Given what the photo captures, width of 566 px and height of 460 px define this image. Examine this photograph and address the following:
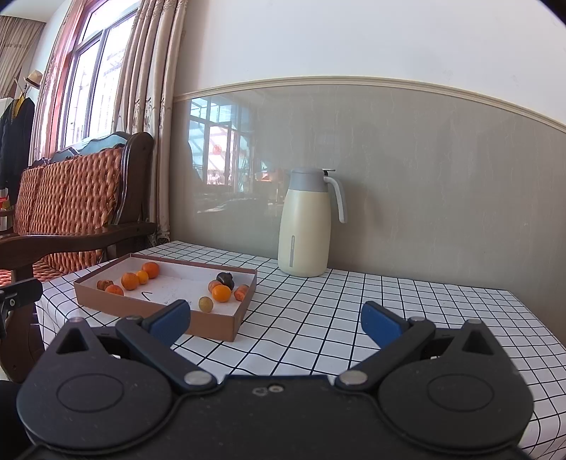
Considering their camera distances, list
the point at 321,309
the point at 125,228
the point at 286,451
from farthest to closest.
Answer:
the point at 125,228, the point at 321,309, the point at 286,451

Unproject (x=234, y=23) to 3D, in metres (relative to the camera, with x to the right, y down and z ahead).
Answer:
(-0.166, -0.850, 0.762)

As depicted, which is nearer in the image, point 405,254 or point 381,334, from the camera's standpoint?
point 381,334

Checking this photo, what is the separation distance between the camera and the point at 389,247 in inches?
28.05

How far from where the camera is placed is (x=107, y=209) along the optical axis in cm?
79.7

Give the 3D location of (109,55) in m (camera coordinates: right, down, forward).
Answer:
(-1.128, -1.256, 1.179)

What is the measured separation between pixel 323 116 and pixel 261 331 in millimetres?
618

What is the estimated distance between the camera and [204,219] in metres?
0.925

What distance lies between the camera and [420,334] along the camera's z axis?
73 millimetres

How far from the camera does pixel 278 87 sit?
0.743 metres

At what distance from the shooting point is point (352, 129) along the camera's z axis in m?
0.692

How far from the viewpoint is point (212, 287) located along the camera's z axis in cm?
52.4

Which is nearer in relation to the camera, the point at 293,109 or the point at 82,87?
the point at 293,109

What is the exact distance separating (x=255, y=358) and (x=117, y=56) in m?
1.863

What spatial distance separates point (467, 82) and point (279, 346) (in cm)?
88.3

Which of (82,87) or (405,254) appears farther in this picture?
(82,87)

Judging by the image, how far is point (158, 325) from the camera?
0.093 meters

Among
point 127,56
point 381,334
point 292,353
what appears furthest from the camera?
point 127,56

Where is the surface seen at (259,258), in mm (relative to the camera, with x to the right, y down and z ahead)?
(-51, 53, 809)

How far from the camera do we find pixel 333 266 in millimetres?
781

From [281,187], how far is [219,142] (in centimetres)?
27.9

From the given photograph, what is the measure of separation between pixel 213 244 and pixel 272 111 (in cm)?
49.9

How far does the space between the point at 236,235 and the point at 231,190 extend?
0.151 meters
